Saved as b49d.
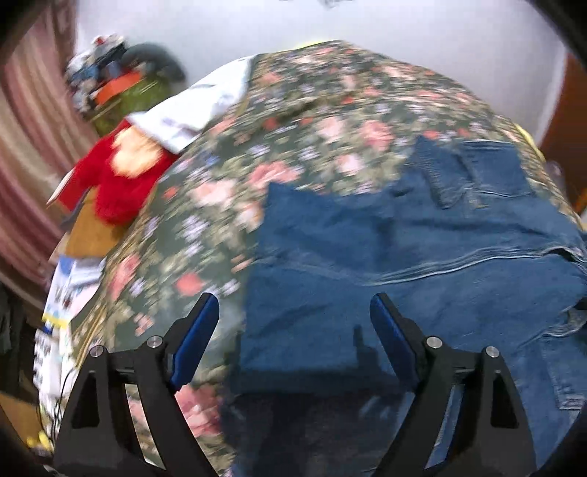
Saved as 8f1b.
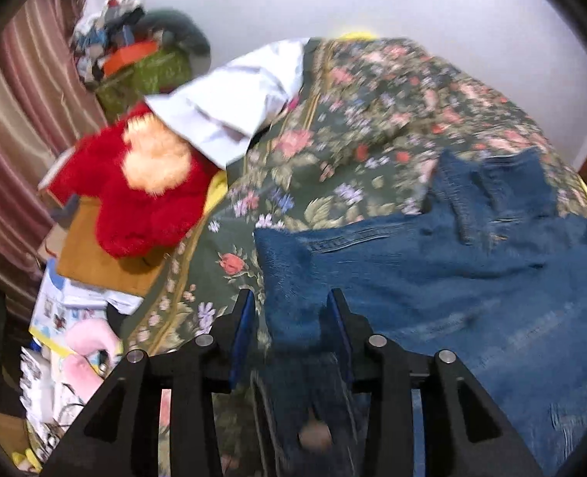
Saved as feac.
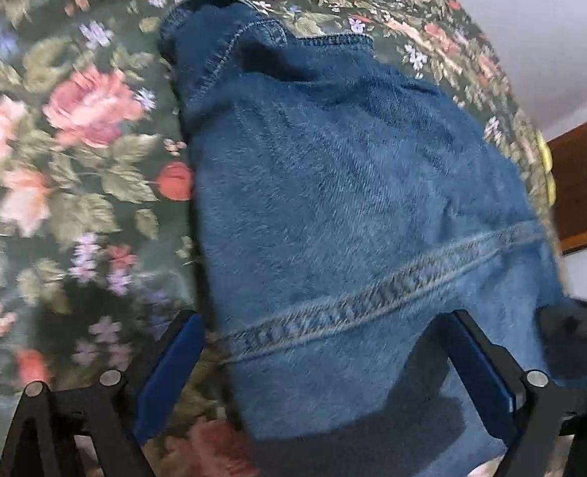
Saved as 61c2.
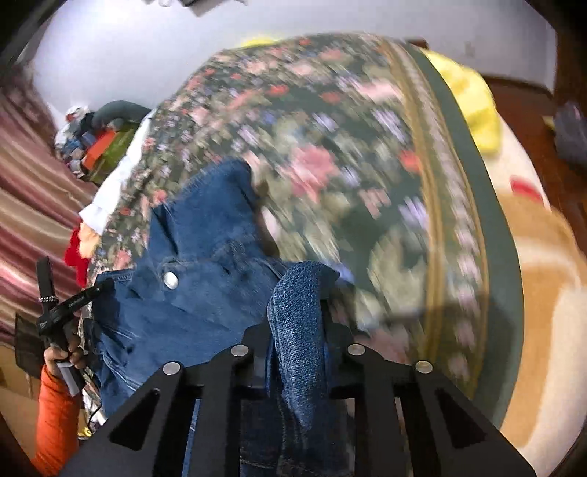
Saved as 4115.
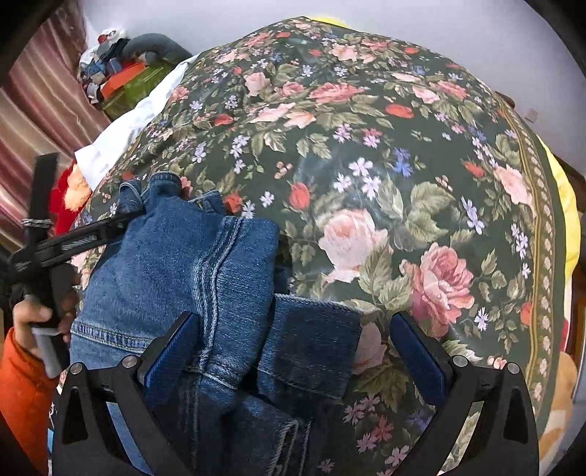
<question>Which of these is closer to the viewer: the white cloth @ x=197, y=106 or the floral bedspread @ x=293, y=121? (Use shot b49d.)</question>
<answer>The floral bedspread is nearer the lens.</answer>
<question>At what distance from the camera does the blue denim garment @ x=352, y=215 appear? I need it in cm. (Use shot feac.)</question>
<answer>12.0 cm, roughly.</answer>
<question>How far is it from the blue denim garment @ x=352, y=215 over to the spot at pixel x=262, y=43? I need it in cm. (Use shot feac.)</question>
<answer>Roughly 10.6 cm in a straight line.</answer>
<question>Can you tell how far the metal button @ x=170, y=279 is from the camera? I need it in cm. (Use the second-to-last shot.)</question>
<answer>Approximately 20.8 cm.</answer>
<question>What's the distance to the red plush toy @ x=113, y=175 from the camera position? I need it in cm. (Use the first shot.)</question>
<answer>Roughly 30.9 cm.</answer>
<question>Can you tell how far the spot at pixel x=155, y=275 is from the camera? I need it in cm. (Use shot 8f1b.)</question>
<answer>Roughly 29.3 cm from the viewpoint.</answer>
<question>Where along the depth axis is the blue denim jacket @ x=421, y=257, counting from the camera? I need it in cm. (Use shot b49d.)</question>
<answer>The depth is 18.8 cm.</answer>
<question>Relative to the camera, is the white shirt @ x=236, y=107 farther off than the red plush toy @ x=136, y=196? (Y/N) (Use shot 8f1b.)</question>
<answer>Y.</answer>
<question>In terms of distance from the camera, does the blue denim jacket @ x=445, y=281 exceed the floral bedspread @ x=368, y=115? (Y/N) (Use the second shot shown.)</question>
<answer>N.</answer>
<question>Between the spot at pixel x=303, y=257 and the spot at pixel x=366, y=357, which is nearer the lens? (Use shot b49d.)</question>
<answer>The spot at pixel x=366, y=357, by the look of it.</answer>
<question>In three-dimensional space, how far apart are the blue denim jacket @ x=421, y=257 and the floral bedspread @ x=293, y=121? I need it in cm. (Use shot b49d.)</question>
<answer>That's roughly 29.5 cm.</answer>
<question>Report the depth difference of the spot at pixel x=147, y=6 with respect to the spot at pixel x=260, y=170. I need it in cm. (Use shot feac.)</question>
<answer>Close to 3.6 cm.</answer>
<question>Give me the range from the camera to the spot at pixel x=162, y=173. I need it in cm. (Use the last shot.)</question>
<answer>19.0 cm.</answer>
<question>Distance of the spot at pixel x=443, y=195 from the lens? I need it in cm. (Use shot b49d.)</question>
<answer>The spot at pixel x=443, y=195 sits about 21.7 cm away.</answer>
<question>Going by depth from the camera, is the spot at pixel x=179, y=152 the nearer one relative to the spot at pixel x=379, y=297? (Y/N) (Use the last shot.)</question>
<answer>N.</answer>
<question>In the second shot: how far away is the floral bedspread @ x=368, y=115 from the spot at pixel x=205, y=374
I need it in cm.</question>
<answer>roughly 35.8 cm</answer>
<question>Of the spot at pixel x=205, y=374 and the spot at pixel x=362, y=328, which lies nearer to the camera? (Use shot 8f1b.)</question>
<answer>The spot at pixel x=205, y=374 is the nearer one.</answer>
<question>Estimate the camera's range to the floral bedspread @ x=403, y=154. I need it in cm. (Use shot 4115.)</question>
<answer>Roughly 14.5 cm.</answer>
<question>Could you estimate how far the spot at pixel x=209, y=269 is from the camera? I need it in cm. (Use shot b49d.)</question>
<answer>Close to 19.5 cm.</answer>
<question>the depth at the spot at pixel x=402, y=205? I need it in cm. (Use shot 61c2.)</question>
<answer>That's 13.6 cm.</answer>
